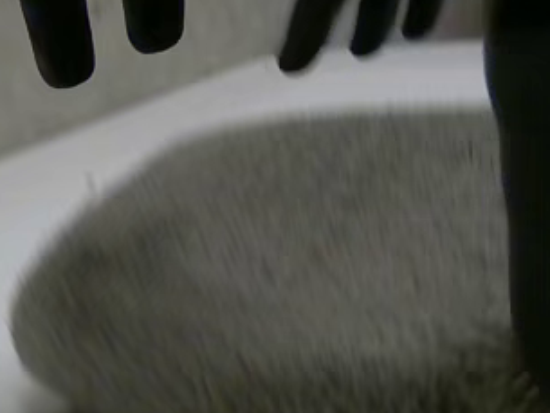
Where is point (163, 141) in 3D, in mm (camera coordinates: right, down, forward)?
(-100, -57, 633)

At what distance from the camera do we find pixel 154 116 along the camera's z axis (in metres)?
0.714

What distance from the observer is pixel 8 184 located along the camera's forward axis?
575mm

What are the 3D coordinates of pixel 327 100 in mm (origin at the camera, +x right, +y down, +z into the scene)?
(48, -101, 716)

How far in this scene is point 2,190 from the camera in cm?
56.7

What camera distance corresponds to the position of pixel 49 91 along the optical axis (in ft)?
2.251

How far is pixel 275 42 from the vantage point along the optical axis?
0.928 m

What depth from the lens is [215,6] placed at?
0.843 meters

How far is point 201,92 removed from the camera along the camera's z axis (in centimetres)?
78.7

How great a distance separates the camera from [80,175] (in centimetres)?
57.7

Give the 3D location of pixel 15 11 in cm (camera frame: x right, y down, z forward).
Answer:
(-24.0, -18.1, 64.9)

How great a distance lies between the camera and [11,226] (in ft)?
1.613
